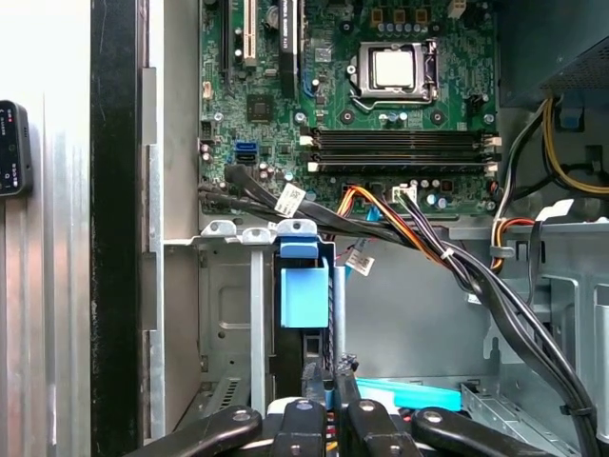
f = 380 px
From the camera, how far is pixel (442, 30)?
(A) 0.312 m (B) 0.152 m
(A)
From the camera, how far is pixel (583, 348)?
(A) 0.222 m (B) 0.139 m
(A)
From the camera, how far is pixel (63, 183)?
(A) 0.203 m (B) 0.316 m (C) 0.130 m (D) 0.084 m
(B)
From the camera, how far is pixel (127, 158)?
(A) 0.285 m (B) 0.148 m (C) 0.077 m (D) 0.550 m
(B)
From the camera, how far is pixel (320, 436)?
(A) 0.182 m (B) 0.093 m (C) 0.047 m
(B)
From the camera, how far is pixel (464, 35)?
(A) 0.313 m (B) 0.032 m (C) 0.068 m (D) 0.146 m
(A)
